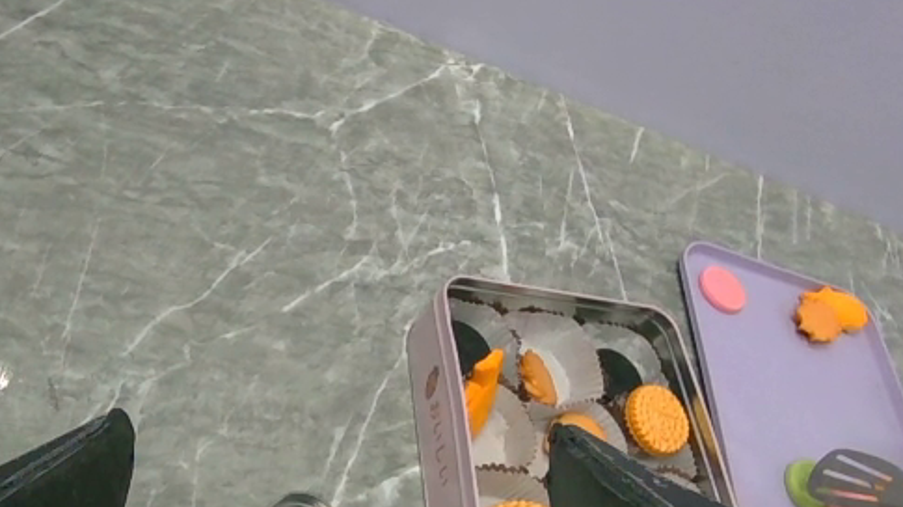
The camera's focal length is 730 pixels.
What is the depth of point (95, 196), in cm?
46.0
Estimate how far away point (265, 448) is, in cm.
41.5
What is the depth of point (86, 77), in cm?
50.5
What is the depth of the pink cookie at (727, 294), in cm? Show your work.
Real span ≈ 4.5 cm
Edge pixels: (703, 270), (741, 308)
Span in pixels = sqrt((741 - 703)^2 + (308 - 270)^2) = 54 px
Distance from the camera = focal length * real span / span in pixels = 730 * 4.5 / 54 = 60.8 cm
